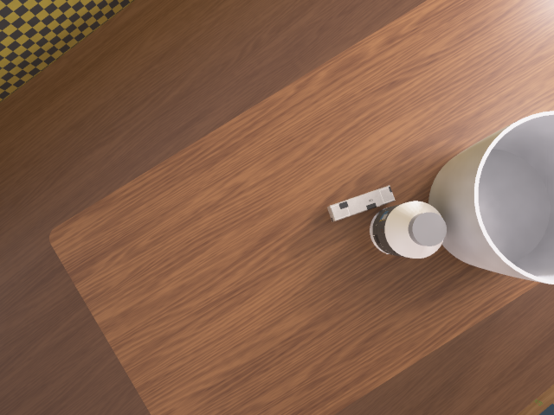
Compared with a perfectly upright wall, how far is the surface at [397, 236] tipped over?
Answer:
31°
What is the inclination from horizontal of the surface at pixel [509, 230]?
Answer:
0°
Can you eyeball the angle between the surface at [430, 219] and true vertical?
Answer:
90°
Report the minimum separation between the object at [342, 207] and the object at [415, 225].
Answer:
0.5 cm
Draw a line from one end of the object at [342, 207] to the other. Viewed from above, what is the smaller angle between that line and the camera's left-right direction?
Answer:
19°
